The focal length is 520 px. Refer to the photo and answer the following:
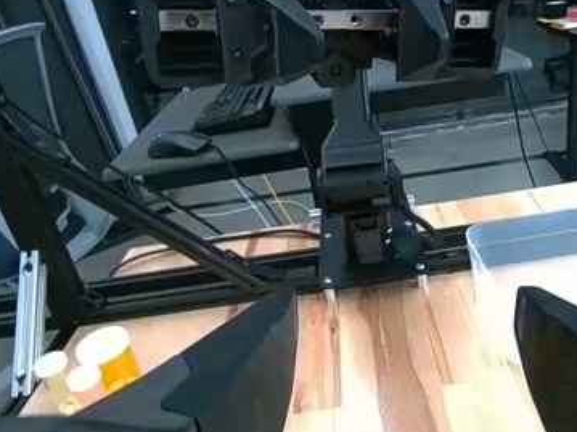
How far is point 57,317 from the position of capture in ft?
2.090

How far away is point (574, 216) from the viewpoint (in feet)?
1.749

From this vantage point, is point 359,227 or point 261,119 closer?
point 359,227

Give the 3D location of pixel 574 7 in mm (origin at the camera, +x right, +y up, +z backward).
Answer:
(1299, 955, -2197)

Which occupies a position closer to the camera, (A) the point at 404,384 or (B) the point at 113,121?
(A) the point at 404,384

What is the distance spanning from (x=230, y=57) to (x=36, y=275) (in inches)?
17.83

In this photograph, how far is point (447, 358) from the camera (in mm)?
465

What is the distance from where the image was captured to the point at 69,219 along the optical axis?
65.08 inches

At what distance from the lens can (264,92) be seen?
1.148m

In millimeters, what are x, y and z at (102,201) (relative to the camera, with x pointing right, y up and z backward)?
(-192, 15, -577)

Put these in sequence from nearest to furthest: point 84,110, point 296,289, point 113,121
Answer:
point 296,289
point 84,110
point 113,121

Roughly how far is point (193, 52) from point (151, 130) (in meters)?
0.914

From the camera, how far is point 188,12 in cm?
26.2

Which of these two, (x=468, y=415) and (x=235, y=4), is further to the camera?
(x=468, y=415)

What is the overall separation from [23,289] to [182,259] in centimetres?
19.5

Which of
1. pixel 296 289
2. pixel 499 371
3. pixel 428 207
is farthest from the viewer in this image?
pixel 428 207

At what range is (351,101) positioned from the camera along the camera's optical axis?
0.557 meters

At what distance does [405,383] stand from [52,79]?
292.1 cm

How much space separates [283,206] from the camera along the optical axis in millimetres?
2674

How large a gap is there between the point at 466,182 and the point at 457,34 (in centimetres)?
261.8

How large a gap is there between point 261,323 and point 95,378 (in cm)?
43.0

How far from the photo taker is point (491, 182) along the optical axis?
2671 mm

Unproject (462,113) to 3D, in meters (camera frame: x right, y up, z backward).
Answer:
(1.227, 0.728, -3.537)
